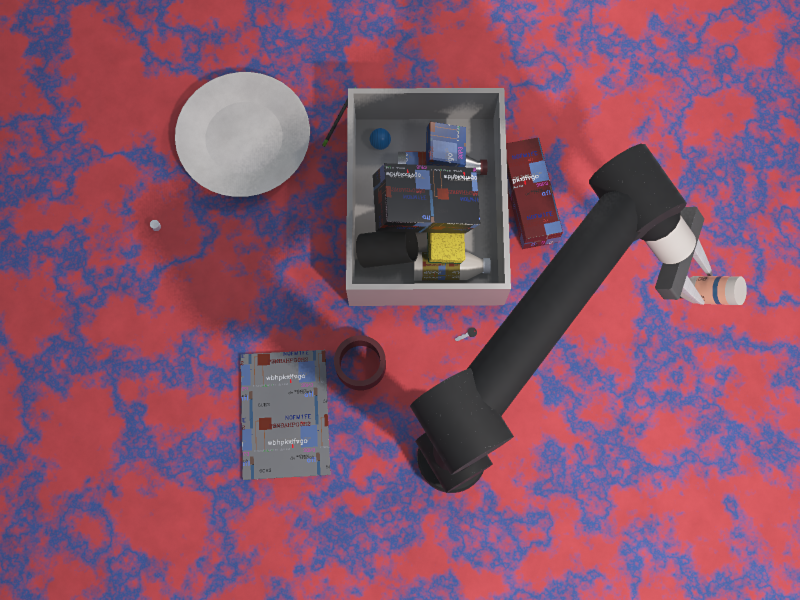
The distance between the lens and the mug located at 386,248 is 188 centimetres.
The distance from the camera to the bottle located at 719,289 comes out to 159 centimetres.
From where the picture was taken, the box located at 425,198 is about 182 centimetres away.
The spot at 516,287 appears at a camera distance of 197 centimetres.
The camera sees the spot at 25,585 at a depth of 183 centimetres.
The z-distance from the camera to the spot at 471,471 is 173 centimetres.
